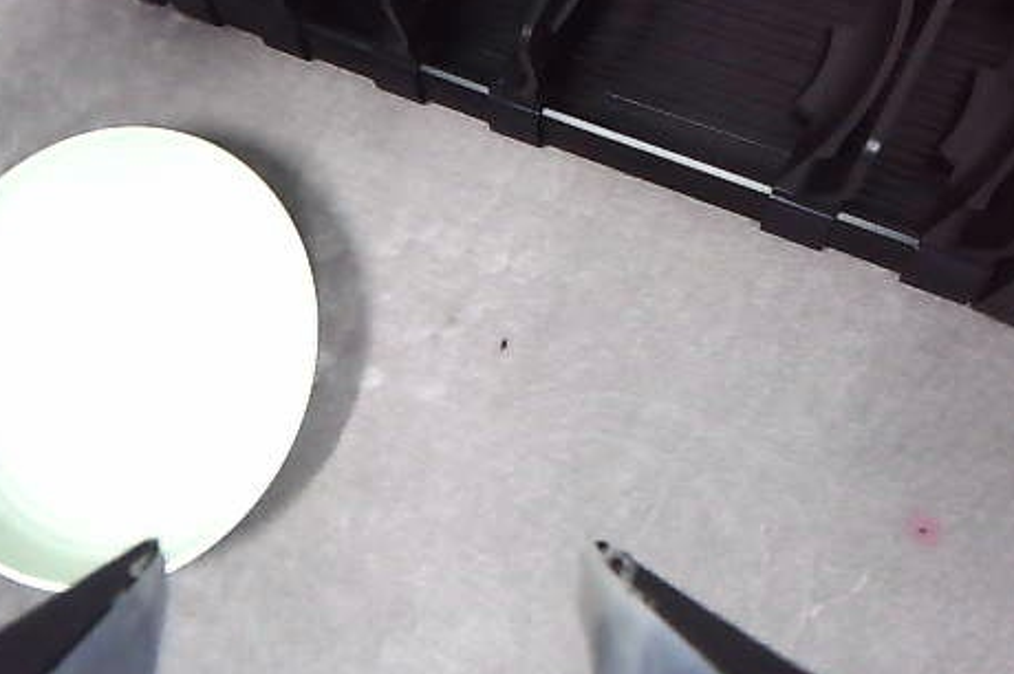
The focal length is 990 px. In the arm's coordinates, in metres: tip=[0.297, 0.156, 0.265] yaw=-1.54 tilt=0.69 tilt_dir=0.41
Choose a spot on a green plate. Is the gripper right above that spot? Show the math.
Green plate: pixel (106, 344)
Going straight down, the gripper lands at: (578, 616)
Gap right in the picture: about -0.204 m
Gap up in the picture: about 0.117 m
Picture right, in the arm's axes = (cos(yaw), sin(yaw)) = (cos(-1.54), sin(-1.54)) = (0.031, -1.000)
Picture up, in the arm's axes = (-sin(yaw), cos(yaw)) = (1.000, 0.031)
Move = gap right * picture right + gap up * picture up = -0.204 * (0.031, -1.000) + 0.117 * (1.000, 0.031) = (0.111, 0.208) m
Target = tip + move = (0.297, 0.156) + (0.111, 0.208) = (0.408, 0.364) m
Distance to move = sqrt(0.111^2 + 0.208^2) = 0.236 m
Lined up (within 0.02 m)? 0.236 >= 0.02, so no
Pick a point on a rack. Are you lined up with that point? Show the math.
Rack: pixel (704, 25)
Going straight down, the gripper lands at: (578, 616)
Gap right in the picture: about 0.058 m
Gap up in the picture: about 0.222 m
Picture right, in the arm's axes = (cos(yaw), sin(yaw)) = (cos(-1.54), sin(-1.54)) = (0.031, -1.000)
Picture up, in the arm's axes = (-sin(yaw), cos(yaw)) = (1.000, 0.031)
Move = gap right * picture right + gap up * picture up = 0.058 * (0.031, -1.000) + 0.222 * (1.000, 0.031) = (0.224, -0.051) m
Target = tip + move = (0.297, 0.156) + (0.224, -0.051) = (0.521, 0.105) m
Distance to move = sqrt(0.224^2 + (-0.051)^2) = 0.230 m
Lined up (within 0.02 m)? 0.230 >= 0.02, so no
